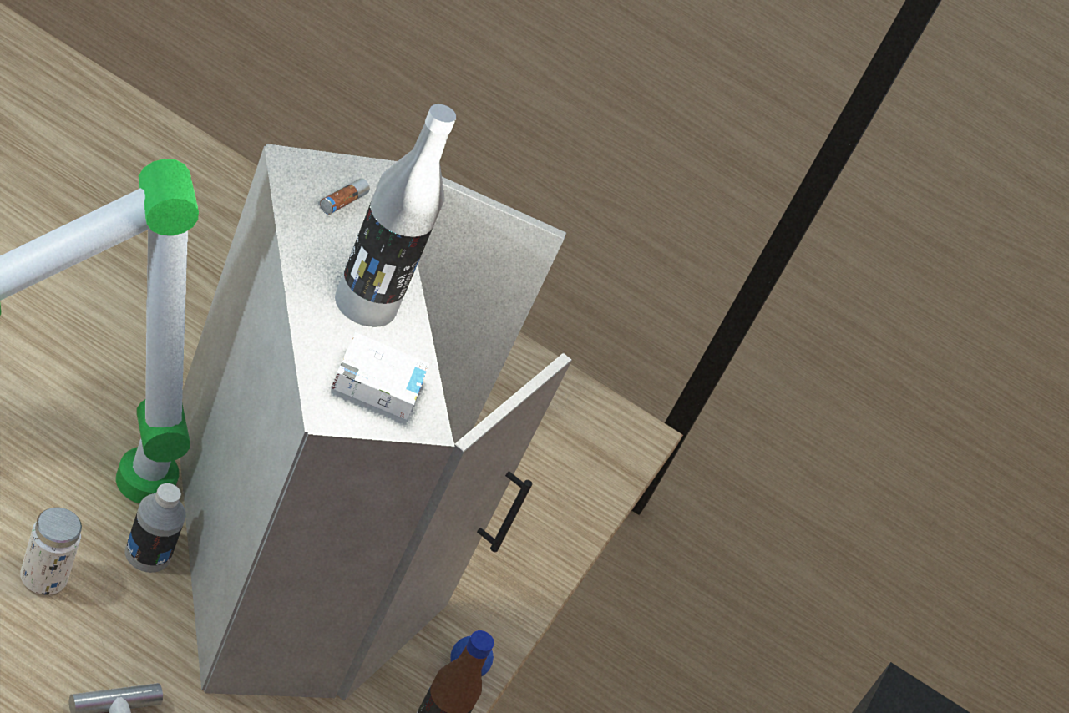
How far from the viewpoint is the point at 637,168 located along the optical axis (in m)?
5.28

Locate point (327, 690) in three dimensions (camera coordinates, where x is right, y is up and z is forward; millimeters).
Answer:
(-263, -425, 2743)

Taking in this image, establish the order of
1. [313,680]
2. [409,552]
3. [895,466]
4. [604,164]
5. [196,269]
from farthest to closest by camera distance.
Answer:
[604,164]
[895,466]
[196,269]
[313,680]
[409,552]

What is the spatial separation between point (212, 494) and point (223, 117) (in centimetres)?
228.1

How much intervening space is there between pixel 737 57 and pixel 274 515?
3.54 m

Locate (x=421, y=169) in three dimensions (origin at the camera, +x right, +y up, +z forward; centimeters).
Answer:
(-12.4, 20.5, 236.6)

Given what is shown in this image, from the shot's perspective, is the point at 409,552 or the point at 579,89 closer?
the point at 409,552

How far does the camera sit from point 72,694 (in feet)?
8.56

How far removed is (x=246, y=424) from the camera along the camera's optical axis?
2613 mm

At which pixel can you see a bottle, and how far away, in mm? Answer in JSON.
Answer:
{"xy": [459, 679], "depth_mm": 2632}

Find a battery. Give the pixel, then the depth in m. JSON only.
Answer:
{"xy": [344, 196], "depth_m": 2.620}

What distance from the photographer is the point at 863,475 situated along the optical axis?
15.715 feet

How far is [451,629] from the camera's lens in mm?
2902

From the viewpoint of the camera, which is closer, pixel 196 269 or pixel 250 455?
pixel 250 455

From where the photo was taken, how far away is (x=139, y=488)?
2.85 m

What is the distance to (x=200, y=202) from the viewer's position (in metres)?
3.31

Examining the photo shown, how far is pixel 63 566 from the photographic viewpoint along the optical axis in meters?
2.68

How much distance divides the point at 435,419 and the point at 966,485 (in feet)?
8.81

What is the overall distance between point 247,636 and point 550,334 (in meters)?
2.21
